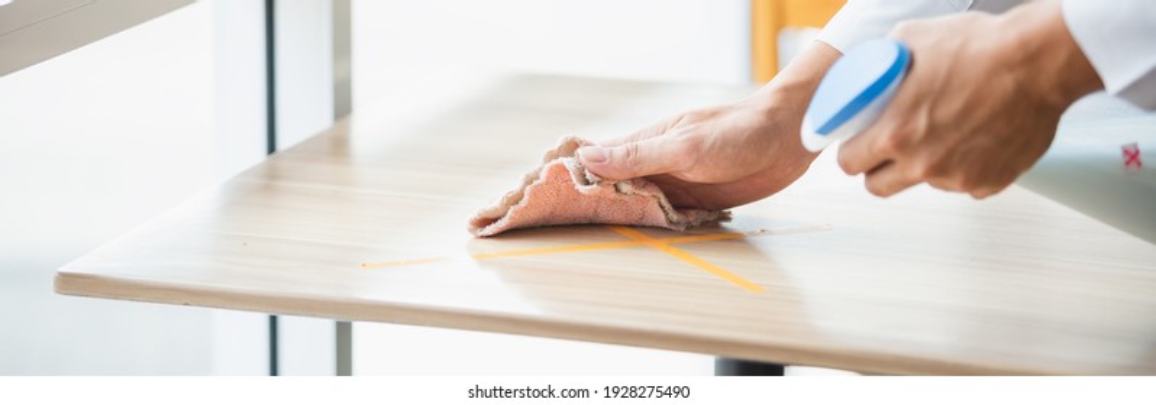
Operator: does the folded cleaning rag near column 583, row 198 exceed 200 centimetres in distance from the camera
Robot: no
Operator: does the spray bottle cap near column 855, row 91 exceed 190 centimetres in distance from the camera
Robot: no
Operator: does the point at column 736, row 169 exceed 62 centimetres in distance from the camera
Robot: yes
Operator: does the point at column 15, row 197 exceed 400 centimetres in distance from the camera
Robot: no
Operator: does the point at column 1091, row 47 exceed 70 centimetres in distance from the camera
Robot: yes
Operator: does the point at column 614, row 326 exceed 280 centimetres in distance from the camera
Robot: no
